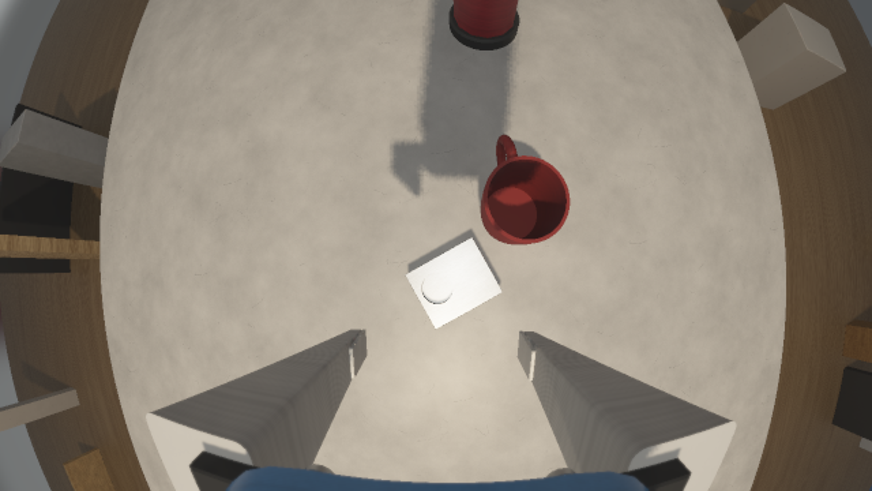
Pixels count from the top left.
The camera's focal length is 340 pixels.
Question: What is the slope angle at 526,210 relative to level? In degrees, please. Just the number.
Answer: 0

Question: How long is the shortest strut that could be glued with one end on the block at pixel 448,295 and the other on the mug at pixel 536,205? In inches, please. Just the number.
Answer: 0.6

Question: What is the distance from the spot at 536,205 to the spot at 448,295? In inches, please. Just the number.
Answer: 5.3

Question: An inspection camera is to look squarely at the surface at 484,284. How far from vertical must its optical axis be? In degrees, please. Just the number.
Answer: 0

